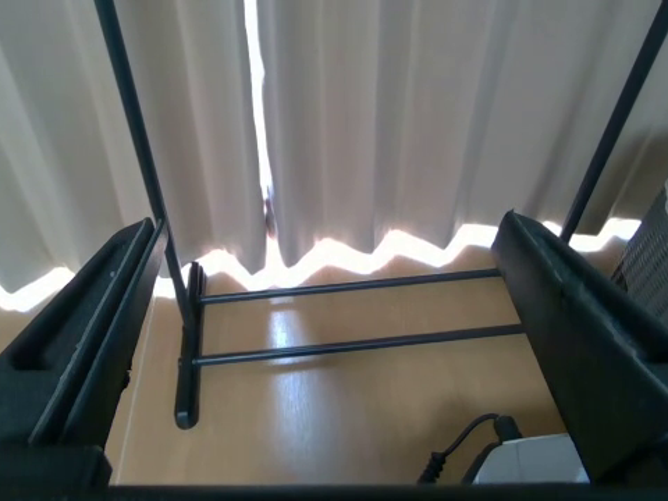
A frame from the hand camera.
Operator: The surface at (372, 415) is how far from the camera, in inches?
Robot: 33.1 inches.
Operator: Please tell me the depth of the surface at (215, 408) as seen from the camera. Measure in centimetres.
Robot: 83.9 centimetres.
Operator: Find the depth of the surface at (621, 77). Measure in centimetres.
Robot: 88.9 centimetres.
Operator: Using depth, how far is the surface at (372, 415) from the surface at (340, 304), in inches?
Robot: 10.5 inches.
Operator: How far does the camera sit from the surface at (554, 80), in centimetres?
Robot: 88.6 centimetres.
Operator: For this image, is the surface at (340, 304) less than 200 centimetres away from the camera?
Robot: Yes.
